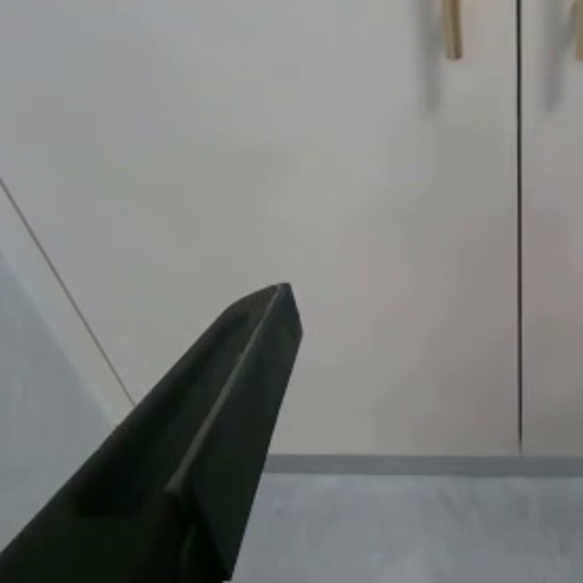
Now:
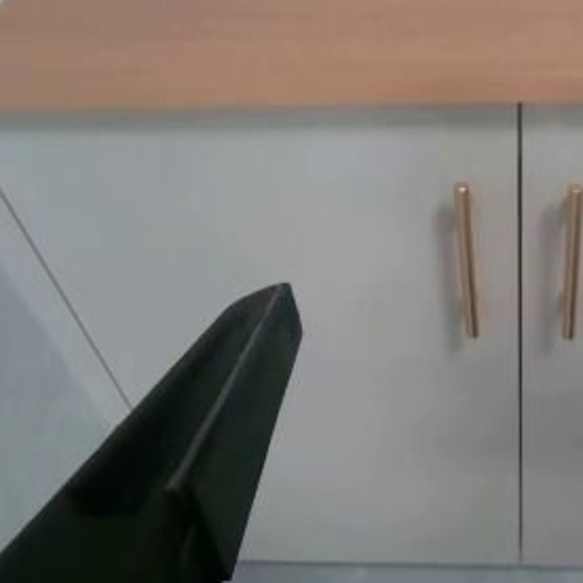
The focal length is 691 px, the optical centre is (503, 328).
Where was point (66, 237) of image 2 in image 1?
out of view
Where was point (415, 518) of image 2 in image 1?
[386, 381]
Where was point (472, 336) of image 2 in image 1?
[454, 60]
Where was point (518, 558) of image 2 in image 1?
[515, 445]
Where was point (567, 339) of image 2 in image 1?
[582, 63]
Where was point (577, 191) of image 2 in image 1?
out of view
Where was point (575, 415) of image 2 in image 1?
out of view
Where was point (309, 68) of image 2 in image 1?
out of view
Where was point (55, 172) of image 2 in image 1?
out of view
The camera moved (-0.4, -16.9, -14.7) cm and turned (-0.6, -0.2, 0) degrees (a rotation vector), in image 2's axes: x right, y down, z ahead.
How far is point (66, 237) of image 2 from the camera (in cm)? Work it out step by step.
Match in image 1: out of view, so can't triangulate
Depth by eye ~ 48.1 cm
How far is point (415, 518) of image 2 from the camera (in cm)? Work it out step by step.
Match in image 1: (386, 381)
Lens distortion: small
Without the rotation = (386, 381) rotated by (0.6, 0.2, 0) degrees = (389, 374)
Disparity in y = 374 - 518 = -144 px
Pixels from centre = 374 - 328 = 46 px
Depth = (focal length * move down - pixels from centre * move ahead) / disparity = (691 * (-16.9) - 46 * (-14.7)) / (-144) = (-11677.9 - (-676.2)) / (-144) = -11001.7 / (-144) = 76.4 cm
